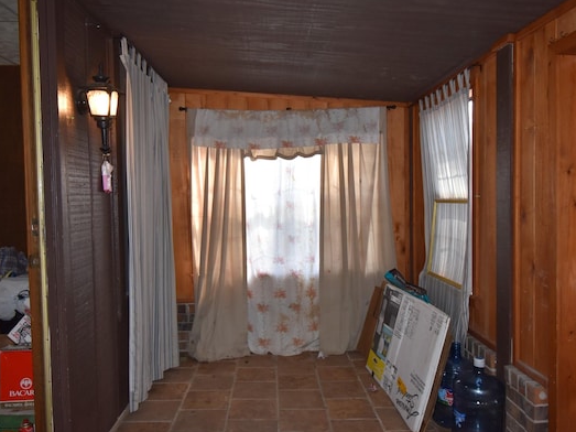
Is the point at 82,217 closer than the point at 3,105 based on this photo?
Yes

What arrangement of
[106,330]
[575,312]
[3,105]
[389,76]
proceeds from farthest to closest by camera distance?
[3,105] > [389,76] > [106,330] > [575,312]

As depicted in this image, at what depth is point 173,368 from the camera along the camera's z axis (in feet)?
12.8

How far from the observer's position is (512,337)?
2475mm

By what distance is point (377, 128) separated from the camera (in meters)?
4.14

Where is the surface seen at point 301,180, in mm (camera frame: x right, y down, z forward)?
(119, -316, 4177)

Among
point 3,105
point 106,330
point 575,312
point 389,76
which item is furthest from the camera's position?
point 3,105

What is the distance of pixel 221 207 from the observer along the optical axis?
4.12 metres

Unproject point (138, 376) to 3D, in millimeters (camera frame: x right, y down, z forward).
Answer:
(-945, 1014, 3064)

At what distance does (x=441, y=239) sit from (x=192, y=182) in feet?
6.97

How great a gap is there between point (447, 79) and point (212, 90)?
1.98 meters

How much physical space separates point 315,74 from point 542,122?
1726mm

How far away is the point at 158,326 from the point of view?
3520 millimetres

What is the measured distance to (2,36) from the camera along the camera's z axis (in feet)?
13.0

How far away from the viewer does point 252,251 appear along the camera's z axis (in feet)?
13.8

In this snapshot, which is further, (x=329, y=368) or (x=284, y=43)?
(x=329, y=368)

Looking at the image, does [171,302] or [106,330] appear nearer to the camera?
[106,330]

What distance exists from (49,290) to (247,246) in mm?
2097

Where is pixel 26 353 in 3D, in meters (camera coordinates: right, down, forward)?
(-1.52, 0.80, 2.86)

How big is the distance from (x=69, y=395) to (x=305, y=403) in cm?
153

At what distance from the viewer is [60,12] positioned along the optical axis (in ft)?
7.36

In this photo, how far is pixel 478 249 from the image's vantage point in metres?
2.96

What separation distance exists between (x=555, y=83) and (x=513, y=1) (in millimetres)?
410
